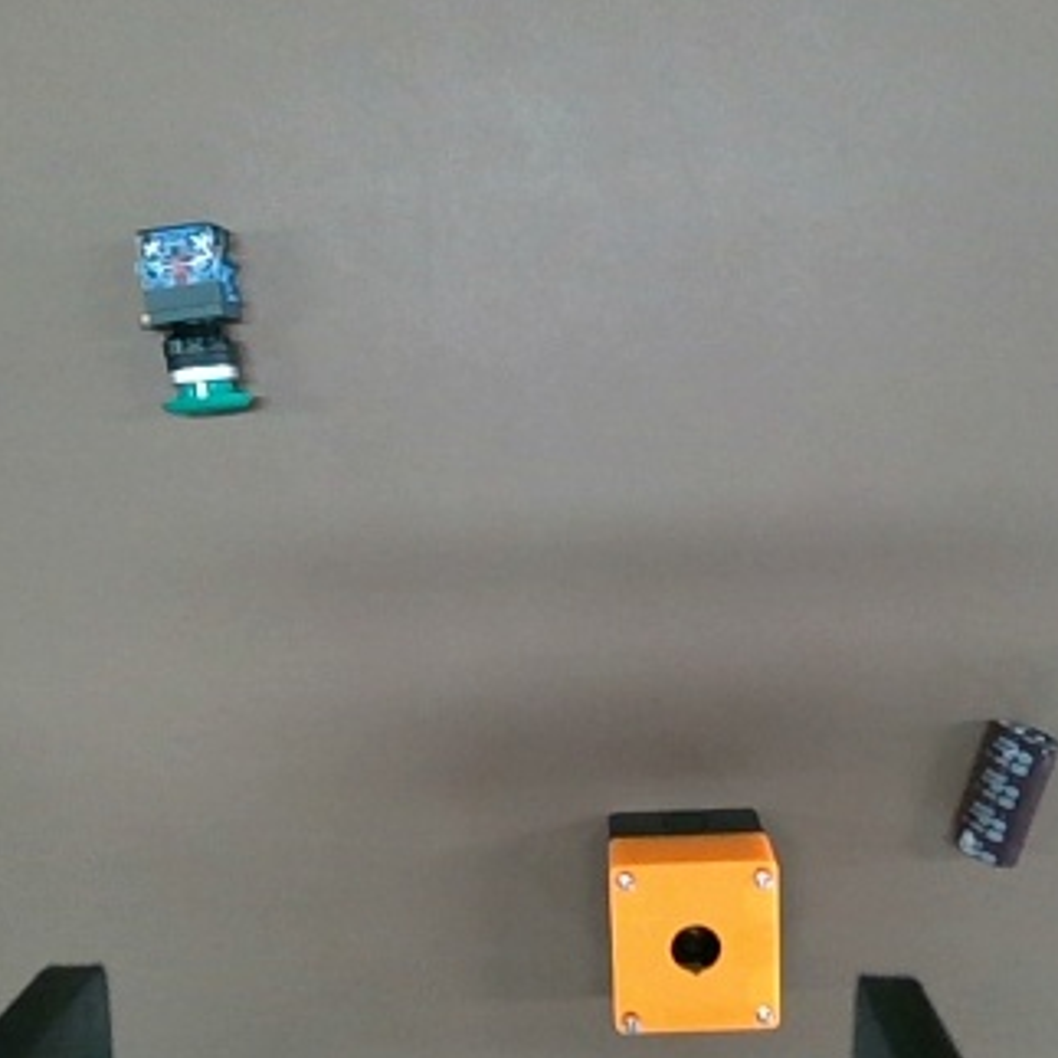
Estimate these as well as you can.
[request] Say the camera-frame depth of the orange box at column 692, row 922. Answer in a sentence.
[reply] The estimated depth of the orange box at column 692, row 922 from the camera is 0.545 m.
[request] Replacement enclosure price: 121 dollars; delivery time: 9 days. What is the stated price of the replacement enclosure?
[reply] The stated price of the replacement enclosure is 121 dollars.
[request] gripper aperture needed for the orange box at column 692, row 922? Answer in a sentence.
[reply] A grasp on the orange box at column 692, row 922 requires a jaw opening of about 0.075 m.
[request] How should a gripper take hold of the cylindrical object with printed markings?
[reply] Gently, across its curved sides.
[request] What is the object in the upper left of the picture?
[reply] It is a push-button switch with a green mushroom-shaped head.
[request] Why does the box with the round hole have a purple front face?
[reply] Its front face is orange, not purple.
